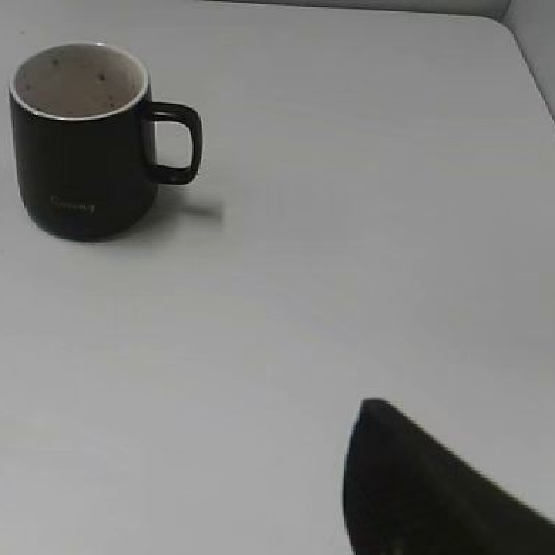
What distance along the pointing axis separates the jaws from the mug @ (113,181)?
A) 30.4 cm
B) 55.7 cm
A)

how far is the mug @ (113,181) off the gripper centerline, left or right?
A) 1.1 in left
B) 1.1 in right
A)

